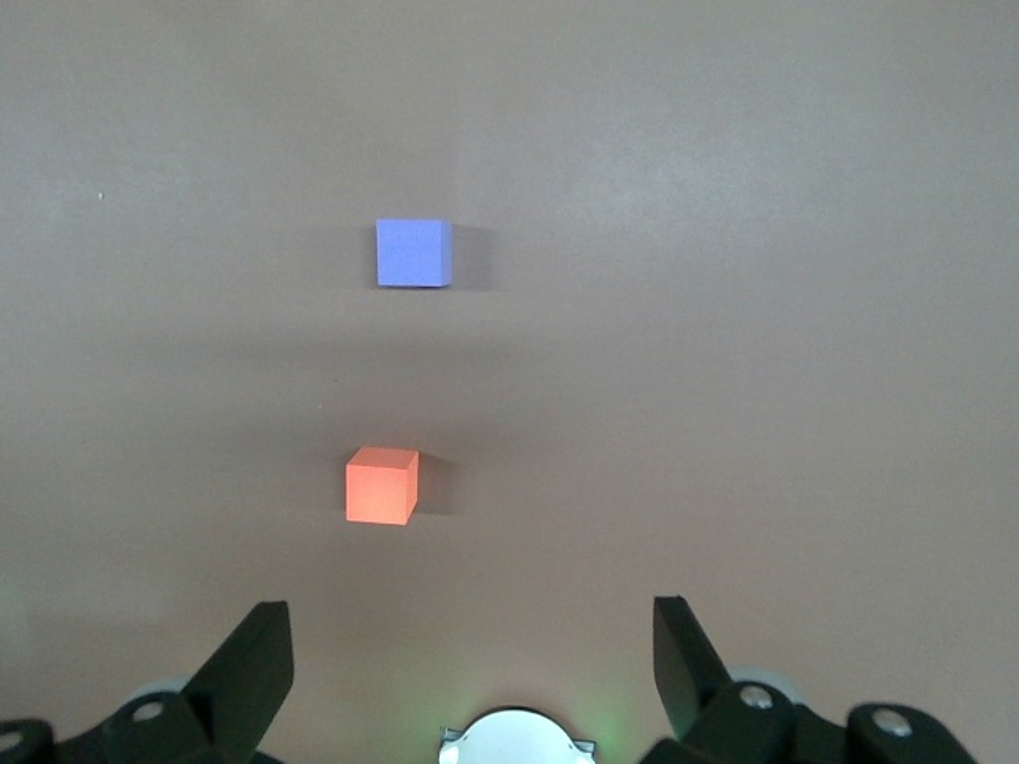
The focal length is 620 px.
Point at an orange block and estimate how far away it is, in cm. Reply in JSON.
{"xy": [379, 473], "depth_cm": 61.5}
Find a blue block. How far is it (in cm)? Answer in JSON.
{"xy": [416, 247], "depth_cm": 56.1}
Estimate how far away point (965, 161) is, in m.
0.565
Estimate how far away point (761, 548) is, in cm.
66.2
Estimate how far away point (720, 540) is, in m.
0.663
